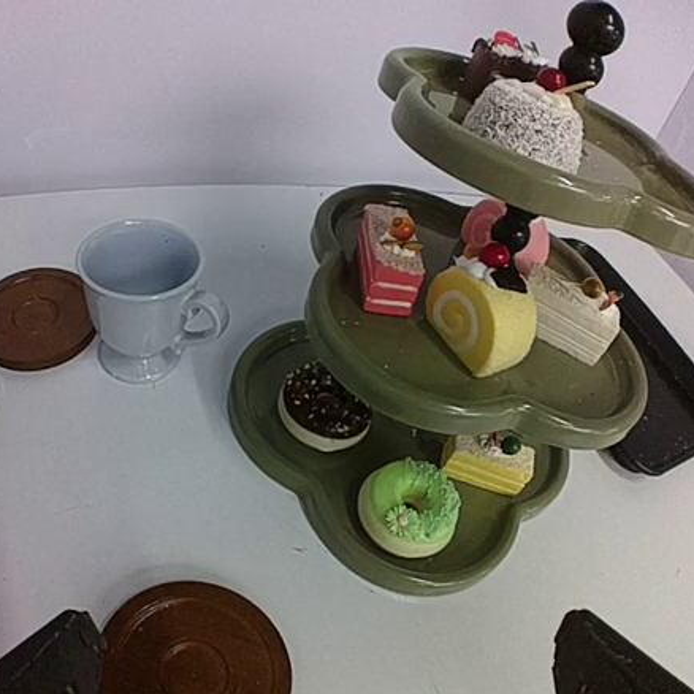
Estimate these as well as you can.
Suppose the picture is rotated 360 degrees. Which side of the gripper would the white cake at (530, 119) then be on, right or left?
(A) right
(B) left

(A) right

If this were one lens of a stereo pair, which would show the smaller disparity between left and right images: the white cake or the white mug?
(A) the white cake
(B) the white mug

(B) the white mug

Which fits the blank to make this false, closer to or farther from: 'the white mug is ___ the camera than the white cake'?
(A) closer to
(B) farther from

(A) closer to

To push the white mug off the farther of the photo's left and right edges, which side of it do I poke, left or right?
(A) left
(B) right

(A) left

Starting at the middle of the photo, does the path to the white cake head away from or towards the left border?
(A) away from
(B) towards

(A) away from

Were the white mug moved across to the gripper's other side, would it appear right of the gripper in the image?
(A) yes
(B) no

(A) yes

